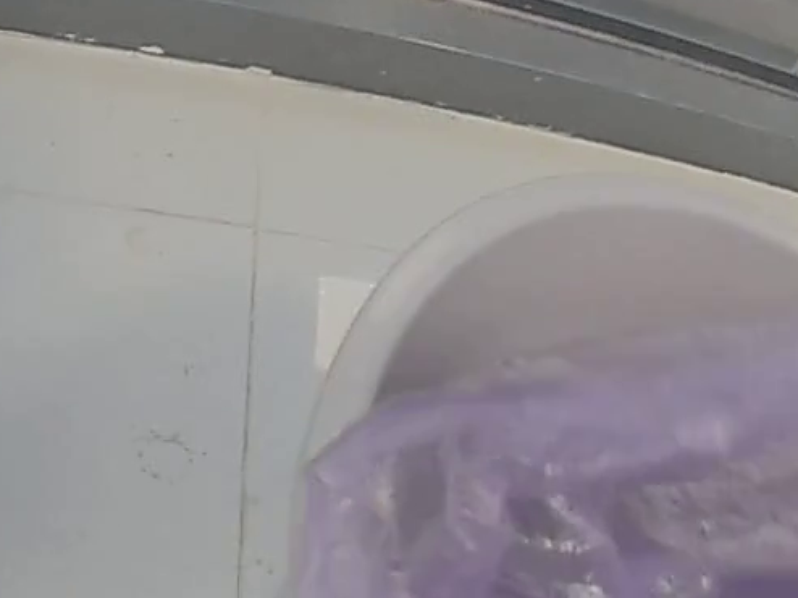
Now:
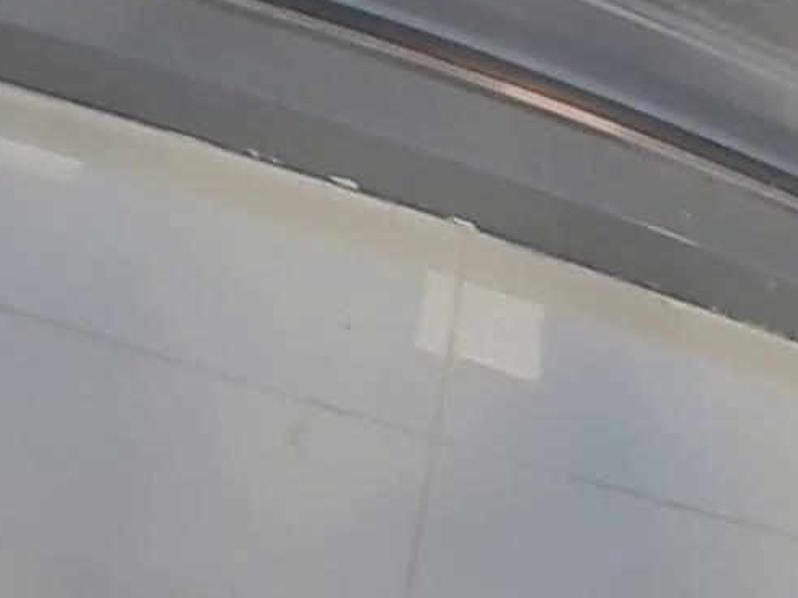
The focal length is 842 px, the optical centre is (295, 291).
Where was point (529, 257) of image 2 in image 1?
[324, 92]
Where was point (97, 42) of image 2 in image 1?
out of view
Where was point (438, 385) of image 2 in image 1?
[254, 189]
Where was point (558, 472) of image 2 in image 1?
[374, 245]
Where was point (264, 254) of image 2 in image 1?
[88, 109]
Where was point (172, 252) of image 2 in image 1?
[8, 115]
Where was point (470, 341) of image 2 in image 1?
[279, 155]
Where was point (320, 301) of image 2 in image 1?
[142, 137]
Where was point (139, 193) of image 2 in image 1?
out of view
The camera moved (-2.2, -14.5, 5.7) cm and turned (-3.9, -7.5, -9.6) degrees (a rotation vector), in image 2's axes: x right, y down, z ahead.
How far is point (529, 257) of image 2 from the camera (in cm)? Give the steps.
Match in image 1: (324, 92)
Lens distortion: small
Corrected for the turn = (324, 92) rotated by (3.9, 7.5, 9.6) degrees = (476, 44)
Parallax in y = 44 - 257 = -213 px
Pixels from centre = 44 - 291 = -247 px
Depth = (focal length * move down - pixels from centre * move ahead) / parallax = (842 * (-14.5) - (-247) * 5.7) / (-213) = (-12209 - (-1407.9)) / (-213) = -10801.1 / (-213) = 50.7 cm
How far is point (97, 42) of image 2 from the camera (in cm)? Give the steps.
Match in image 1: out of view, so can't triangulate
Estimated depth ~ 44.7 cm
